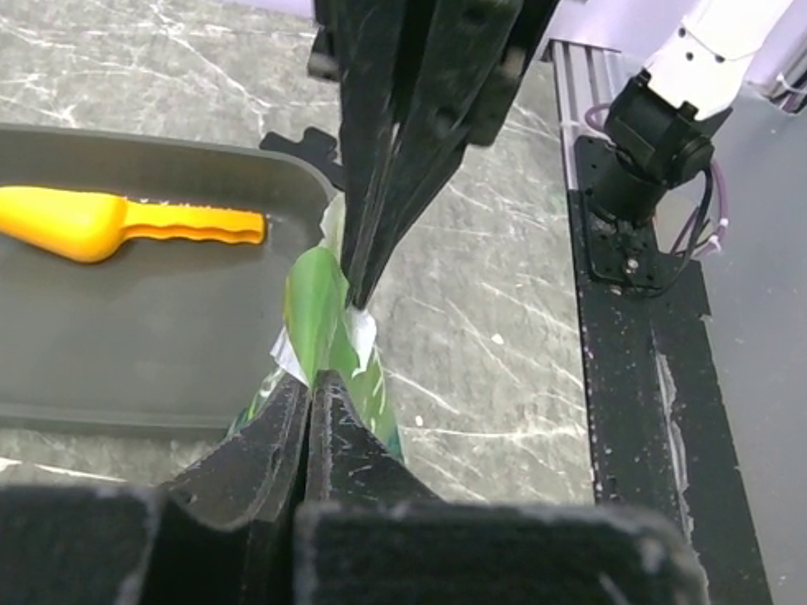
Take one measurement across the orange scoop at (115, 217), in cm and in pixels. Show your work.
Real size ~ 4.6 cm
Edge pixels: (112, 253), (117, 196)
Size in the image = sqrt((117 - 112)**2 + (253 - 196)**2) = 57 px
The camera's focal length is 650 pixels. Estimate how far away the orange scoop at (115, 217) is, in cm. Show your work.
Depth = focal length * real size / size in the image = 650 * 4.6 / 57 = 52.5 cm
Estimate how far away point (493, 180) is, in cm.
65.4
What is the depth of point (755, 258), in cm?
63.1
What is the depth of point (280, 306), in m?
0.53
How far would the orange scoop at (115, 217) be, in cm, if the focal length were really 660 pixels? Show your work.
Depth = focal length * real size / size in the image = 660 * 4.6 / 57 = 53.3 cm
